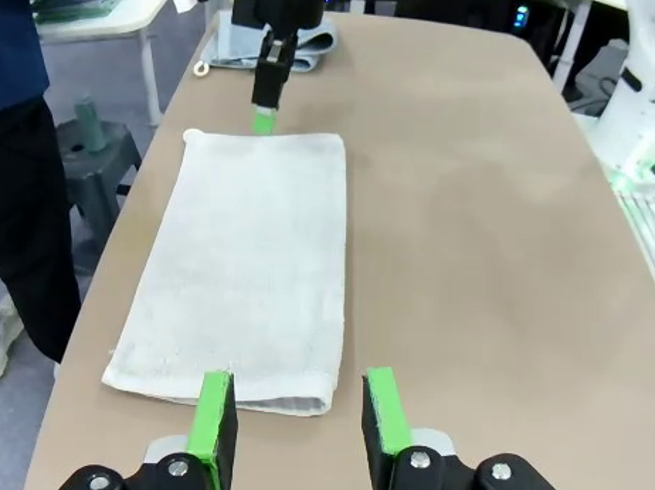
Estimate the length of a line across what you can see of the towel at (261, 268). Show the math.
Actual span ≈ 18.9 cm
Edges: (149, 256), (343, 278)
Span in the image = √((343 - 149)² + (278 - 256)²) = 195 px
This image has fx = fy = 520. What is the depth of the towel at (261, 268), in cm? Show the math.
Depth = focal length × actual span / span in the image = 520 × 18.9 / 195 = 50.4 cm
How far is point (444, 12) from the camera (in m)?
1.768
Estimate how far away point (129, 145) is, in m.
1.414
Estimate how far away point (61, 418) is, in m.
0.376
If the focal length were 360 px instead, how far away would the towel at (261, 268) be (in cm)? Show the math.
Depth = focal length × actual span / span in the image = 360 × 18.9 / 195 = 34.9 cm
